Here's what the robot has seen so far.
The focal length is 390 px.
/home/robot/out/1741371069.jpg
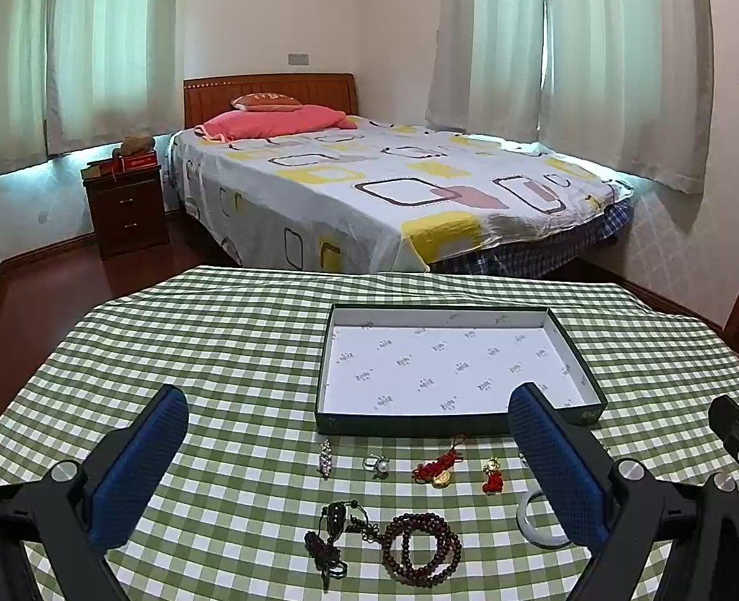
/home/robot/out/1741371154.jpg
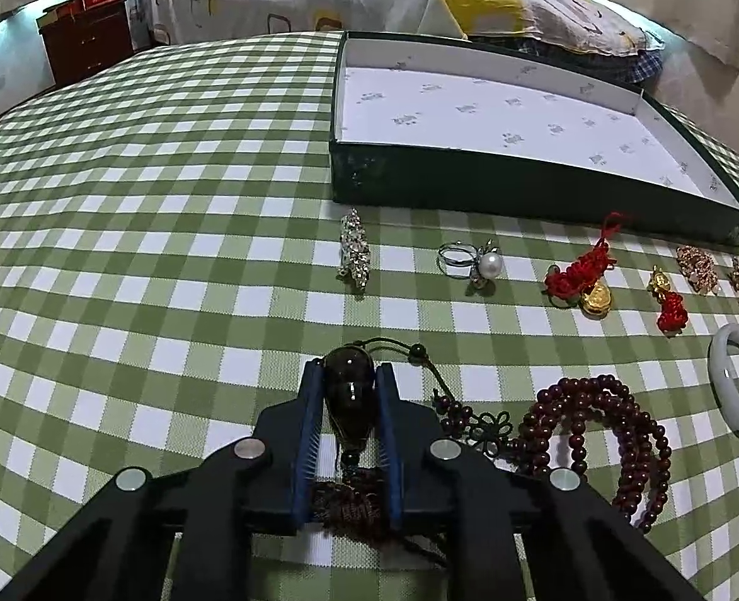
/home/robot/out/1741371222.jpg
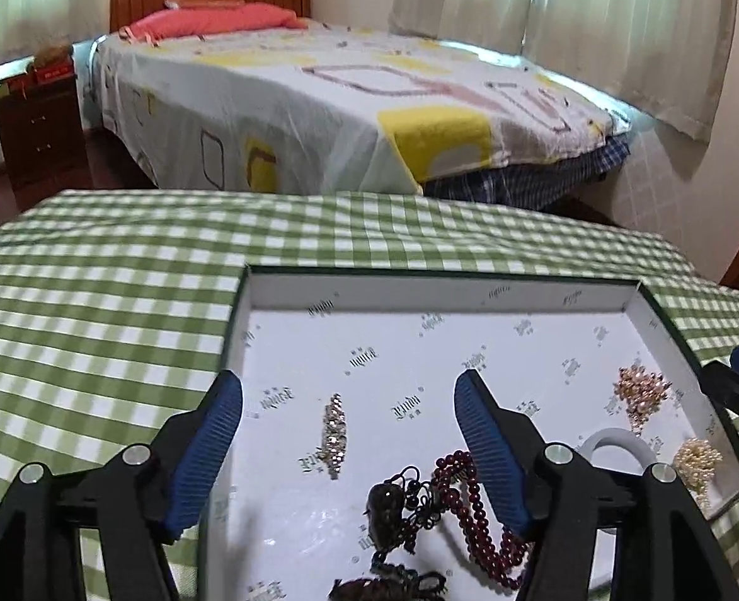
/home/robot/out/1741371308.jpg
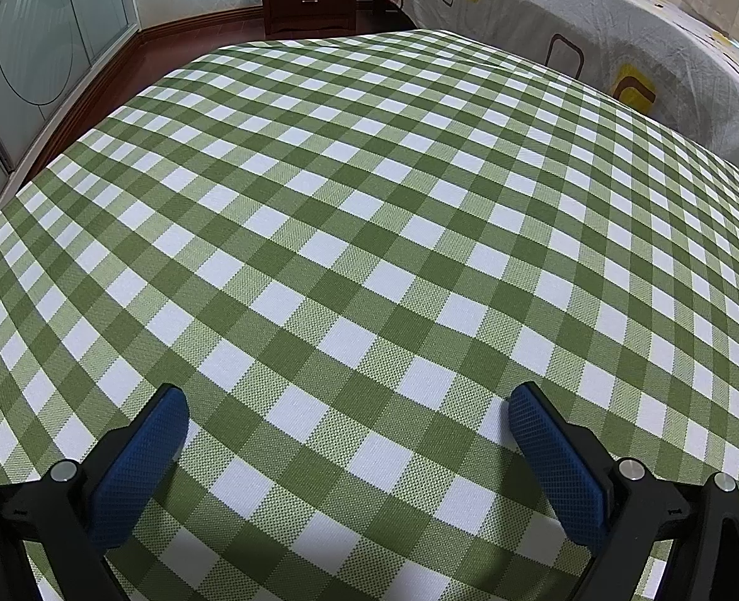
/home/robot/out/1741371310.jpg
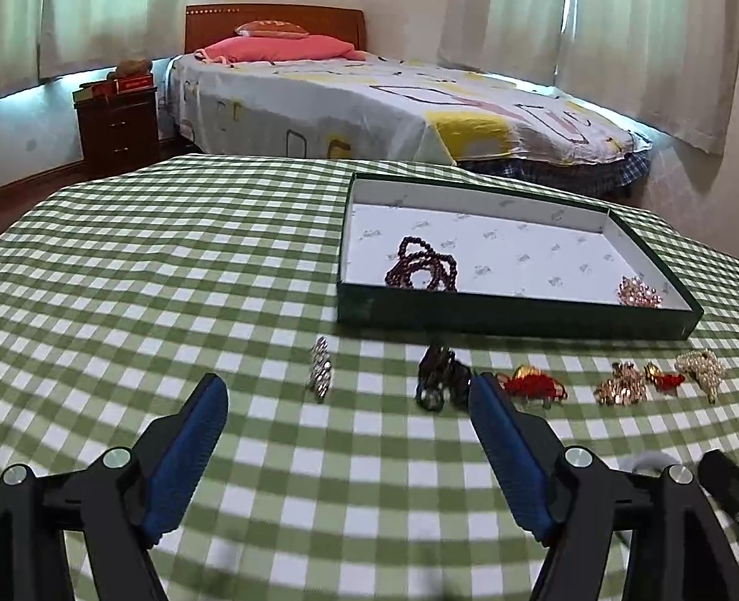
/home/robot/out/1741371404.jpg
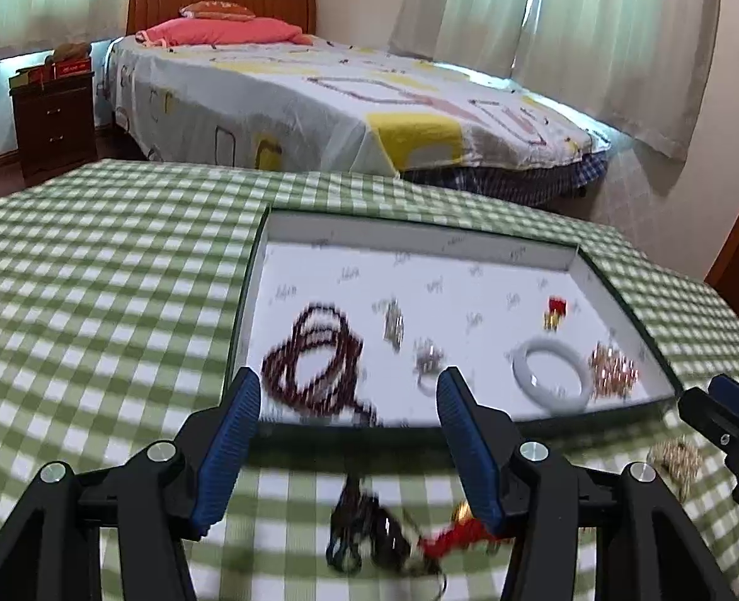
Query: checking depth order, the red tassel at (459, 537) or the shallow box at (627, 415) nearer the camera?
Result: red tassel
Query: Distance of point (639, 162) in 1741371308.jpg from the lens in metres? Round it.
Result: 0.2
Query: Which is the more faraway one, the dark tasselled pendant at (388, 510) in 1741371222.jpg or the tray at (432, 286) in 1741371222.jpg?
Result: tray
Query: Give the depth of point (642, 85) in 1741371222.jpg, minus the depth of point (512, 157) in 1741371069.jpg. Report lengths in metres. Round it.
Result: -0.5
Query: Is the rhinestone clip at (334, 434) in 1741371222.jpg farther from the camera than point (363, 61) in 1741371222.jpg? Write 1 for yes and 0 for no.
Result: 0
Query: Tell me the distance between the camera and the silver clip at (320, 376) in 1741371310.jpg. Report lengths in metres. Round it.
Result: 0.2
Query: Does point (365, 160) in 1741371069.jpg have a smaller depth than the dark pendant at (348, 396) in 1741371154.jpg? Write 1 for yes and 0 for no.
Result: 0
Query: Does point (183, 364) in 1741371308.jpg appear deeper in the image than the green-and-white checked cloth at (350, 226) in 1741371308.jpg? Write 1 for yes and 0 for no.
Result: 0
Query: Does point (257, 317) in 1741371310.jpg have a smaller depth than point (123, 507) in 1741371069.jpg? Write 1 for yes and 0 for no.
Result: 0
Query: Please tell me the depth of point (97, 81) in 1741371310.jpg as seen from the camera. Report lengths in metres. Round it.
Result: 1.4
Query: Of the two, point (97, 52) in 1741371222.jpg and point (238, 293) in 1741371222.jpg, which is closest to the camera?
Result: point (238, 293) in 1741371222.jpg
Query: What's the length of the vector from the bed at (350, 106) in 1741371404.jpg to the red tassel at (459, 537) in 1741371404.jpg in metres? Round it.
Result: 0.6
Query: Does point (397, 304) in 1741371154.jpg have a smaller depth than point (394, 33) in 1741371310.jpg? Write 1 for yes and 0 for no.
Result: 1
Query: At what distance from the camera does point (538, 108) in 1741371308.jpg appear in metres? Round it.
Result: 0.2
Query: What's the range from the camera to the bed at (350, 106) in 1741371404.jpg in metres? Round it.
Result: 0.5
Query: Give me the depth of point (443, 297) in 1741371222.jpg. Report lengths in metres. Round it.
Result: 0.3
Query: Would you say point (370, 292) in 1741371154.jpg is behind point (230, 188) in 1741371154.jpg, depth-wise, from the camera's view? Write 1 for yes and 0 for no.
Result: 0
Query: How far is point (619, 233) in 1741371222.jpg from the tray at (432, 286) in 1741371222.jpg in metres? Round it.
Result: 0.4
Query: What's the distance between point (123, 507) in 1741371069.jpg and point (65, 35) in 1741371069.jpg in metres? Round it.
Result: 2.5
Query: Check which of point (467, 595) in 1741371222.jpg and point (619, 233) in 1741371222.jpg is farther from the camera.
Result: point (619, 233) in 1741371222.jpg
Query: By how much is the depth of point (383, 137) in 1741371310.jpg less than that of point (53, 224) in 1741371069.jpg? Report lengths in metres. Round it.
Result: 1.2
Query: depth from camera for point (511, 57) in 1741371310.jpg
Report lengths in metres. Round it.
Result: 1.6
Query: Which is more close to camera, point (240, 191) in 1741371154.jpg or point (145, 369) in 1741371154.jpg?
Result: point (145, 369) in 1741371154.jpg
